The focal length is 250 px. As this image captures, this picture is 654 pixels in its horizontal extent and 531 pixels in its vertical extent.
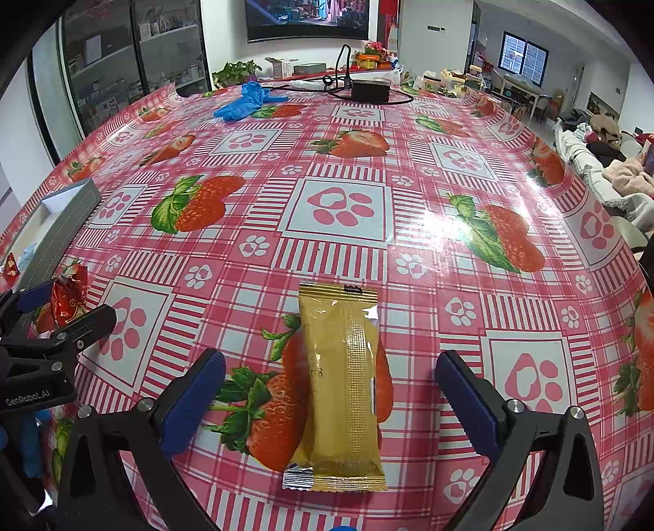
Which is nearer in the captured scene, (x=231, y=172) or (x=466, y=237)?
(x=466, y=237)

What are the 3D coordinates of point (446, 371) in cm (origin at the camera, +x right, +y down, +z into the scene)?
(4.9, 3.9, 9.2)

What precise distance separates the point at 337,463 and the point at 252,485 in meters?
0.041

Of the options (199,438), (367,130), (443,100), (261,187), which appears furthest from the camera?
(443,100)

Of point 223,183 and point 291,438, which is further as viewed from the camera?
point 223,183

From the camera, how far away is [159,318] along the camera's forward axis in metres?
0.122

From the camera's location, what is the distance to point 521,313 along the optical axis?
4.83 inches

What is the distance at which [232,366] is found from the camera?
0.358ft

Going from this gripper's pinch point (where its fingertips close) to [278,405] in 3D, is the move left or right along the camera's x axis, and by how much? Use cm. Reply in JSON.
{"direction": "left", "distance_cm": 2.4}

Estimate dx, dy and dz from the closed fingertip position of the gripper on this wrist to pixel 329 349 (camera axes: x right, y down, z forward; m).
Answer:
(-0.001, -0.008, -0.028)

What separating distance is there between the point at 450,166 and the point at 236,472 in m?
0.296

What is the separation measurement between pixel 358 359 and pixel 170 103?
760 millimetres

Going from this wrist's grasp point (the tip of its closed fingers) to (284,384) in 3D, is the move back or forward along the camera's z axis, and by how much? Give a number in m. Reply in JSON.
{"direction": "back", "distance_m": 0.024}

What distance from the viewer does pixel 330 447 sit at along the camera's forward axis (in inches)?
2.97

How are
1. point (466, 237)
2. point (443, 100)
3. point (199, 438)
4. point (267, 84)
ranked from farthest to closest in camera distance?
point (267, 84)
point (443, 100)
point (466, 237)
point (199, 438)

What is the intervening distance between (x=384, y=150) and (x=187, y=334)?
0.238m

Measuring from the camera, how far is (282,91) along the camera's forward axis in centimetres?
41.3

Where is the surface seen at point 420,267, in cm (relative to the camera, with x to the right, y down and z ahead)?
(5.4, -0.7, 14.3)

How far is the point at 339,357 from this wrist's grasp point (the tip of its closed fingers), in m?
0.031

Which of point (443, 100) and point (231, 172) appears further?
point (443, 100)

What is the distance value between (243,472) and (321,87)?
567 mm

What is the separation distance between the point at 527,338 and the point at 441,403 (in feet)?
0.233

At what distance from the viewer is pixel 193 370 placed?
0.083 m

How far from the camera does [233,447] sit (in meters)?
0.086

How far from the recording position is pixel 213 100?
43.2cm

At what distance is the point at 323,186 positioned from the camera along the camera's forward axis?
0.189 m

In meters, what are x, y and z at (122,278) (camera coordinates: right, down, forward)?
(-0.153, 0.000, 0.139)
